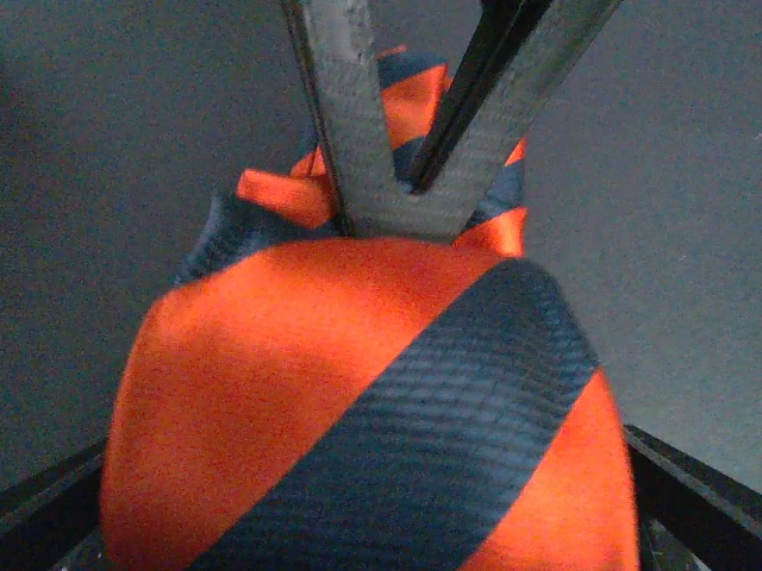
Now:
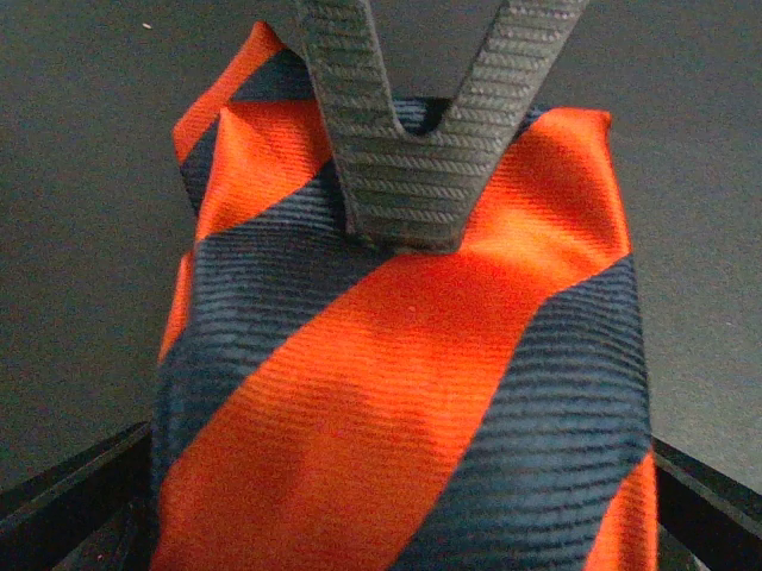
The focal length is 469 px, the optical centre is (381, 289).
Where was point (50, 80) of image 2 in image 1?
[105, 34]
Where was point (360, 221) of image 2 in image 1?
moved
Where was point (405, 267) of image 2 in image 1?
moved
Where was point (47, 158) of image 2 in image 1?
[97, 94]
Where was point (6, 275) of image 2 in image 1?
[55, 179]
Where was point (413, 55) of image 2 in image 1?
[424, 43]
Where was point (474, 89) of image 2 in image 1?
moved
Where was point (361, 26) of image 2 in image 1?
moved
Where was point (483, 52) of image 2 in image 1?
moved
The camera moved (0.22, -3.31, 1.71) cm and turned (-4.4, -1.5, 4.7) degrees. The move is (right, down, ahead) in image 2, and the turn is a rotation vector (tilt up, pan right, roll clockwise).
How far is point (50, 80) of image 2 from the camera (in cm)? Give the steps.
Same point in image 1: (105, 34)
Lens distortion: small
With the camera's turn undone = (105, 34) rotated by (4.4, 1.5, -4.7) degrees = (88, 14)
Shift in y = 14 − 80 = -66 px
Pixels from centre = 14 − 289 = -275 px
Depth = (focal length × move down − pixels from centre × move ahead) / shift = (469 × (-3.31) − (-275) × 1.71) / (-66) = (-1552.39 − (-470.25)) / (-66) = -1082.14 / (-66) = 16.4 cm
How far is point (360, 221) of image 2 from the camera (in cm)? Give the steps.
Same point in image 1: it moved, so can't triangulate
Depth ≈ 6.7 cm
